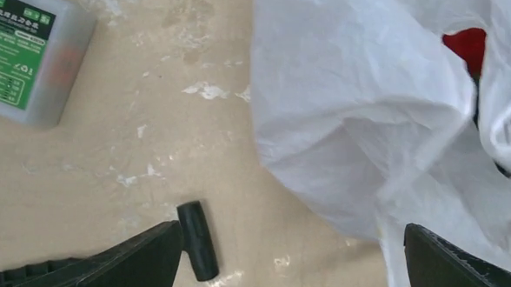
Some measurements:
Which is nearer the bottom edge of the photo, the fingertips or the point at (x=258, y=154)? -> the fingertips
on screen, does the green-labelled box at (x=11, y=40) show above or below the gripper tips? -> above
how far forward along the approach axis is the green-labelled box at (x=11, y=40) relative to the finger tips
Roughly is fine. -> 19 centimeters
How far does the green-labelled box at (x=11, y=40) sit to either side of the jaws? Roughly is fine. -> left by 23 centimeters
